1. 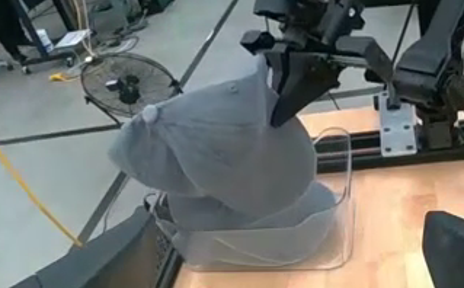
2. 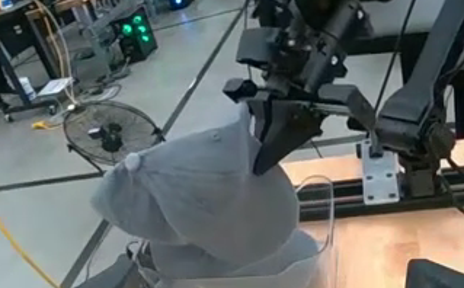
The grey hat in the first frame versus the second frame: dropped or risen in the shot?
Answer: Risen
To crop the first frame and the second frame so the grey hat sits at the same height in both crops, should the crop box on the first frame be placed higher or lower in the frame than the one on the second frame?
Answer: Higher
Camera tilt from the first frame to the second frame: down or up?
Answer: Up
